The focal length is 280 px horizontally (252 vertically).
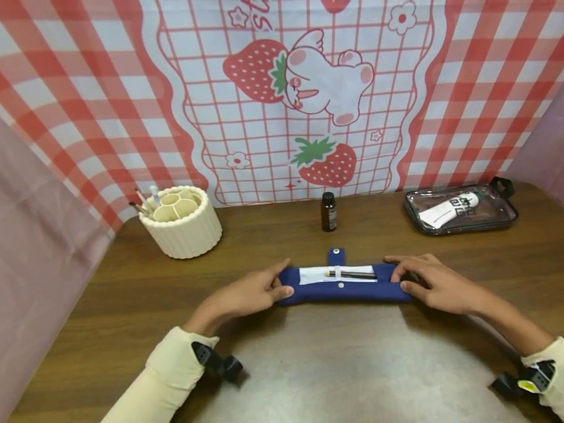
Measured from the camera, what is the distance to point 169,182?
0.640m

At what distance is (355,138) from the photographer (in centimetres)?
56.5

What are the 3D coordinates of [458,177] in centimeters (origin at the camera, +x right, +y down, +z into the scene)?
(44.5, -9.4, 67.5)

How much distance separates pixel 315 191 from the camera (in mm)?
675

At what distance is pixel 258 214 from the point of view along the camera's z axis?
0.677 metres

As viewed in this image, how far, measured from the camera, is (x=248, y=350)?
44.1cm

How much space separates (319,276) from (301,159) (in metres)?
0.272

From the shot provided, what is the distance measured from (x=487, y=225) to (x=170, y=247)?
0.628 metres

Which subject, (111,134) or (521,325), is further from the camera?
(111,134)

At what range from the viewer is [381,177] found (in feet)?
2.196

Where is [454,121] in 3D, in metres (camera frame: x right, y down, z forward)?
(0.363, -0.210, 0.565)

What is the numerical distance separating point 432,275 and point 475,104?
1.329 ft

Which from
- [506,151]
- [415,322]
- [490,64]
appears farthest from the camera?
[506,151]

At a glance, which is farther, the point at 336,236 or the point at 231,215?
the point at 231,215

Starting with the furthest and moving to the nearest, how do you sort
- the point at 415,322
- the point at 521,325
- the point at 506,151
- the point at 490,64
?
the point at 506,151, the point at 490,64, the point at 415,322, the point at 521,325

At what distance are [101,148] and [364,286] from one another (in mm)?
558

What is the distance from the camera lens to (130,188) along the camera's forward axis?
0.649 metres

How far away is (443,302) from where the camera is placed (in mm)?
374

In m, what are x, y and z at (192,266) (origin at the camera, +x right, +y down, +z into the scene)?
(-0.173, 0.120, 0.573)

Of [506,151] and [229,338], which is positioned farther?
[506,151]

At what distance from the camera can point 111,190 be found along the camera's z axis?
0.633 metres

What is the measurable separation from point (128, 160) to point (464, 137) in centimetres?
70.9

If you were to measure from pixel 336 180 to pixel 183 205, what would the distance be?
33.3 centimetres
